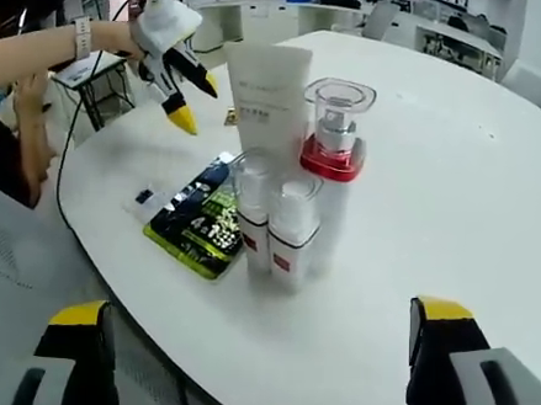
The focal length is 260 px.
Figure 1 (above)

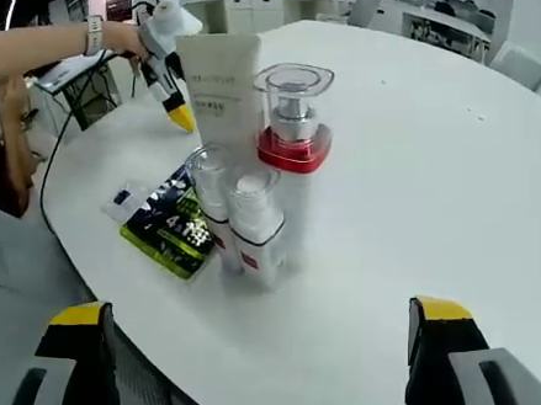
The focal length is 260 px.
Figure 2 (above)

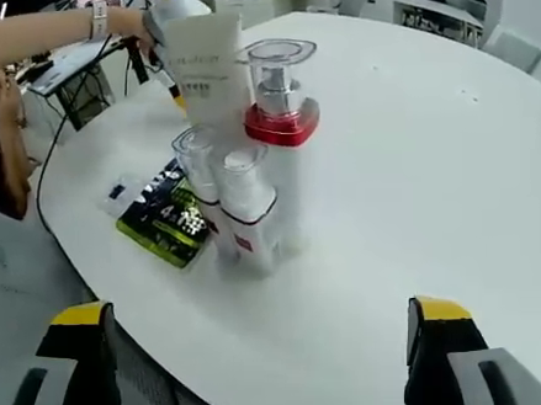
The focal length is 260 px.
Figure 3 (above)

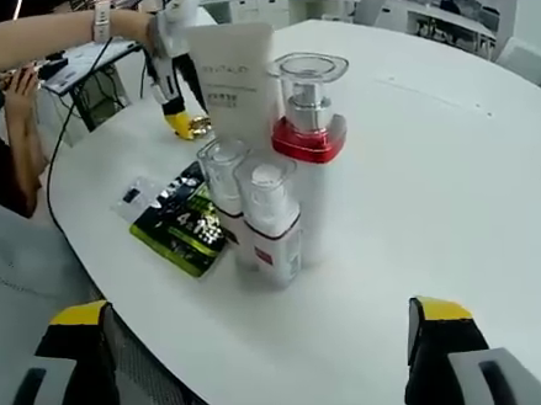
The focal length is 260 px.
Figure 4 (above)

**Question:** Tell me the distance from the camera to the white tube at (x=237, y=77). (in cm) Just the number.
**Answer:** 13.3

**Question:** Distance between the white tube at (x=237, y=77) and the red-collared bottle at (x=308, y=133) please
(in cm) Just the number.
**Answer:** 5.1

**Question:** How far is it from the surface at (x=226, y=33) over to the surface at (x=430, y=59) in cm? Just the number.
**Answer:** 73.7

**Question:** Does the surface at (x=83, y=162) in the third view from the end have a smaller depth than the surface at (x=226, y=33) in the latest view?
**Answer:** Nope.

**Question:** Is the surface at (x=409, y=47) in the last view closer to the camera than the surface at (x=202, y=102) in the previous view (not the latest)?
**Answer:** Nope.

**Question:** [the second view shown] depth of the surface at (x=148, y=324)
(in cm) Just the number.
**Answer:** 19.9

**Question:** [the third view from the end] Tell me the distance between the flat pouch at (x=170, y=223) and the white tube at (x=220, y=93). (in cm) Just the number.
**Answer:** 17.4

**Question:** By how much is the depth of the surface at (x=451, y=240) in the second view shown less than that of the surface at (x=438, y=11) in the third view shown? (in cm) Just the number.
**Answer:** 115.2

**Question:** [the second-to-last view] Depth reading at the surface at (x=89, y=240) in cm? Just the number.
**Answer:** 25.4

